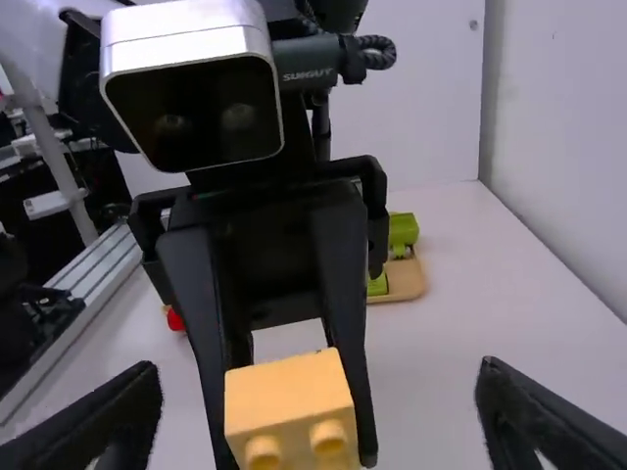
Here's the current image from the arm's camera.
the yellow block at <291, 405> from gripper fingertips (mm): 9
